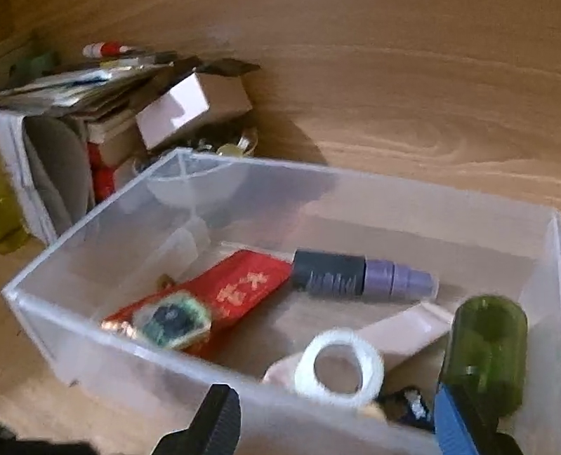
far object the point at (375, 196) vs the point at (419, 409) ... the point at (375, 196)
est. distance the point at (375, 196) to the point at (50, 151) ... 26.3 cm
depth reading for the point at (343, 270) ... 25.5 cm
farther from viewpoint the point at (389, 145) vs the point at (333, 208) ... the point at (389, 145)
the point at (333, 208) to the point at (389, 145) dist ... 11.3 cm
